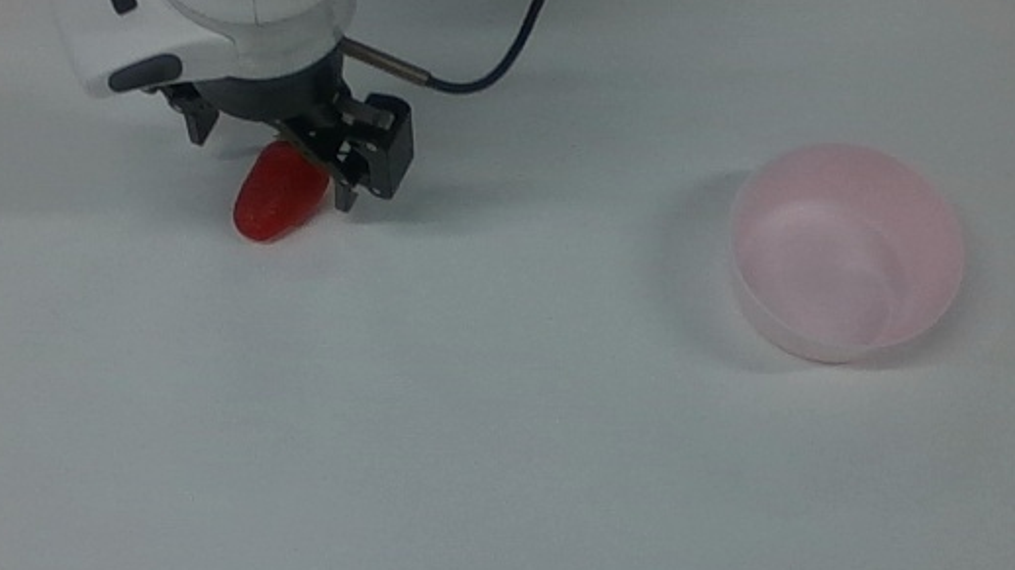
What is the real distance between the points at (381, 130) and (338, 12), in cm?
9.6
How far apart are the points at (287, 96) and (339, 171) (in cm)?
9.2
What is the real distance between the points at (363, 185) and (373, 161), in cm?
4.7
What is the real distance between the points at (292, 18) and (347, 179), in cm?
17.4
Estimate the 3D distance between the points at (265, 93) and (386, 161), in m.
0.083
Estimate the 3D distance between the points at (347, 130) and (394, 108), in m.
0.046
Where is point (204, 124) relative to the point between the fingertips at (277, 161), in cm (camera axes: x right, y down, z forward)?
-3.7, -1.9, -0.9
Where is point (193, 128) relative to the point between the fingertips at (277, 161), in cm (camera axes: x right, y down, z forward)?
-4.3, -1.6, -1.5
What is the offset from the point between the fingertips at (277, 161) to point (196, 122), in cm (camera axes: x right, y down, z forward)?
-4.0, -1.9, -1.9
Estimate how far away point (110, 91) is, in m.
0.735
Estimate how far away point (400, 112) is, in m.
0.825
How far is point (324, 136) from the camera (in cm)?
86.2
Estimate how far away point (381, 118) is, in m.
0.822
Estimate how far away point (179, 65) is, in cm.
73.0
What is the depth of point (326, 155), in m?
0.854
